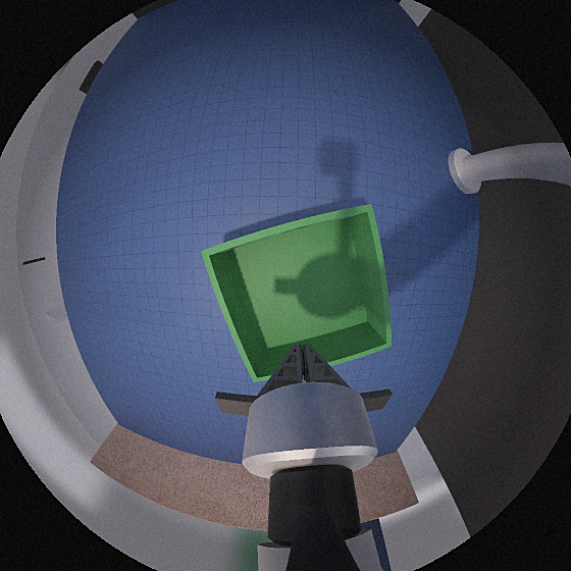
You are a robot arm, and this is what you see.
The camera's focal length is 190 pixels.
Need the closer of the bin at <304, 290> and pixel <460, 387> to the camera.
The bin at <304, 290>.
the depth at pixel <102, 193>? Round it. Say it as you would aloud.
Twenty-three centimetres.
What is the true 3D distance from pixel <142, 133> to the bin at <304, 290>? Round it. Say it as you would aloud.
Forty-one centimetres.
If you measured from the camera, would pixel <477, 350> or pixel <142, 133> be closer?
Pixel <142, 133>.
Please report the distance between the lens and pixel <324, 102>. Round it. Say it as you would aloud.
Twenty centimetres.
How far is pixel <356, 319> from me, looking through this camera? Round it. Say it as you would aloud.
Twenty-eight centimetres.
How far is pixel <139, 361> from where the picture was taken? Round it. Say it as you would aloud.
Thirty-two centimetres.
